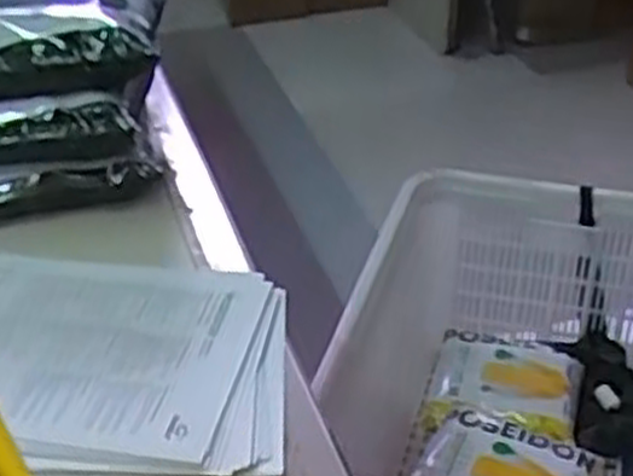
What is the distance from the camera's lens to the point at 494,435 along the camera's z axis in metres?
1.842

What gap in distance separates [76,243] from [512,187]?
3.965 ft

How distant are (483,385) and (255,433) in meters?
1.340

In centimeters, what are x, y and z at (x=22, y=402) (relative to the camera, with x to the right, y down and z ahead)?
(-22.3, 12.5, 71.8)

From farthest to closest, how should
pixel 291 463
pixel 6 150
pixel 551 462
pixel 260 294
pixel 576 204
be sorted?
1. pixel 576 204
2. pixel 551 462
3. pixel 6 150
4. pixel 260 294
5. pixel 291 463

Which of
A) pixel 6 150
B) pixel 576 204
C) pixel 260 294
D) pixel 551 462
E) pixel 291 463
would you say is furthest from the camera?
pixel 576 204

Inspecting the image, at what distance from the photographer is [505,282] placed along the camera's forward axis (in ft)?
7.143

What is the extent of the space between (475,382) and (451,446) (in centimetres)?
27.6

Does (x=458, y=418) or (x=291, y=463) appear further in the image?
(x=458, y=418)

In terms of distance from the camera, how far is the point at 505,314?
222.0cm

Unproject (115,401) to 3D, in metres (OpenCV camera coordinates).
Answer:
(-0.151, 0.123, 0.713)

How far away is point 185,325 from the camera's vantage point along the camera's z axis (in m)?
0.784

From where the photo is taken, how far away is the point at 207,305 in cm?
81.0

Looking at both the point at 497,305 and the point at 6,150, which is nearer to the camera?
the point at 6,150

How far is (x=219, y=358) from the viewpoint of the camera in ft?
2.472

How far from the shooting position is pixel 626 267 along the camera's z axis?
6.824ft

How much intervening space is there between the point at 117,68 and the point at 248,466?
0.396 meters

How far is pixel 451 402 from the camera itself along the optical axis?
6.611ft

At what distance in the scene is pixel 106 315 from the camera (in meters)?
0.791

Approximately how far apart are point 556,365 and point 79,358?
1.493m

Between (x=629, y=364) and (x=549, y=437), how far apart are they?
0.430 m

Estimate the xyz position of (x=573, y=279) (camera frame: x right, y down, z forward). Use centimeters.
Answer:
(55.7, 9.1, 211.7)

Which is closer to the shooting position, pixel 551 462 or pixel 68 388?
pixel 68 388
